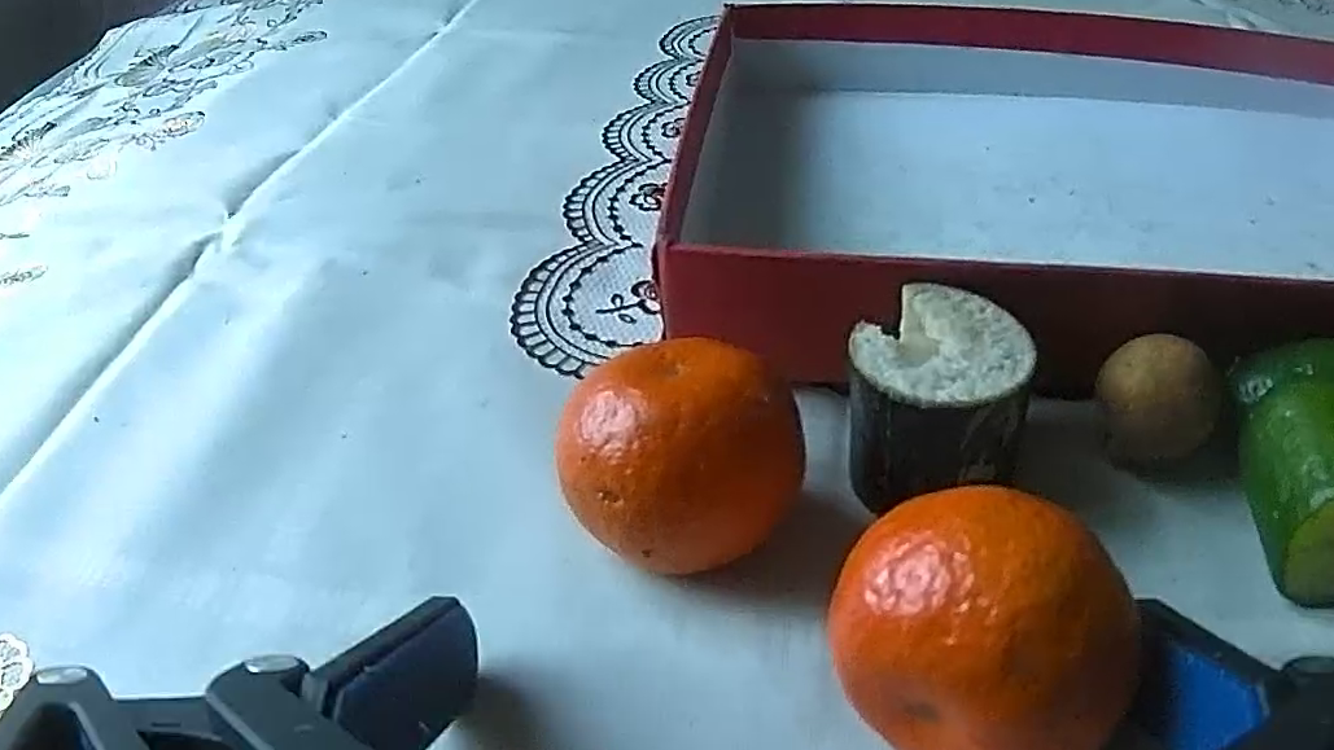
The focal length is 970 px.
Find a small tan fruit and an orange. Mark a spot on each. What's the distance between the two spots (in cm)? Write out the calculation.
Small tan fruit: at (1158, 389), depth ≈ 18.1 cm
Orange: at (985, 623), depth ≈ 11.7 cm
Gap across the image ≈ 5.5 cm
Depth gap = 18.1 - 11.7 = 6.4 cm
Straight-line distance = √(gap across the image² + depth gap²) = √(5.5² + 6.4²) = 8.4 cm
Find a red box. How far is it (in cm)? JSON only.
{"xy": [1237, 191], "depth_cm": 29.1}
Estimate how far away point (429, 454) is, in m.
0.194
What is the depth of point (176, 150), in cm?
32.7
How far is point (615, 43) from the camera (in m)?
0.402
